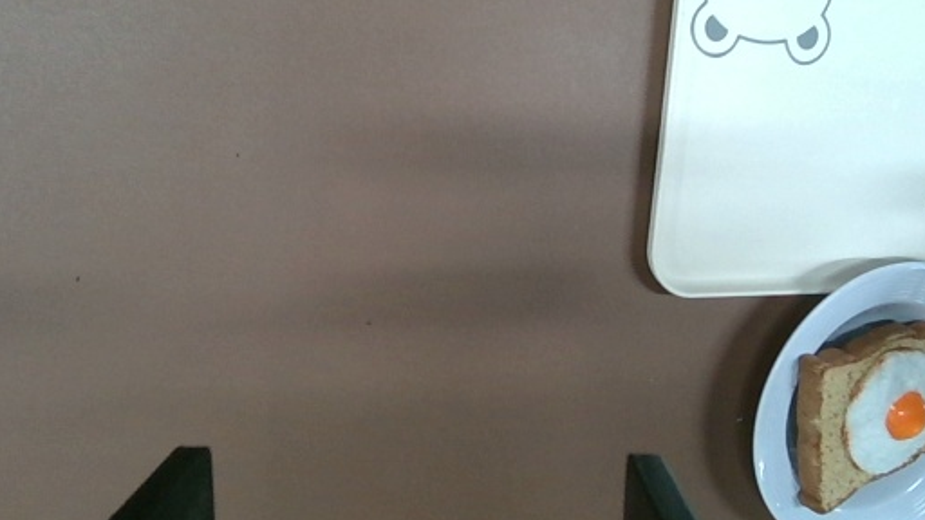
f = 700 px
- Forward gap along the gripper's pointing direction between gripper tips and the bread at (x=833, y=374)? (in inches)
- 11.4 in.
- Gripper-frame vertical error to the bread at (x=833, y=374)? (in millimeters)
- 63 mm down.
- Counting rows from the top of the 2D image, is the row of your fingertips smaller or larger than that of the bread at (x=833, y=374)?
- Larger.
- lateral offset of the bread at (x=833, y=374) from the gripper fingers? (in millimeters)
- 253 mm right.
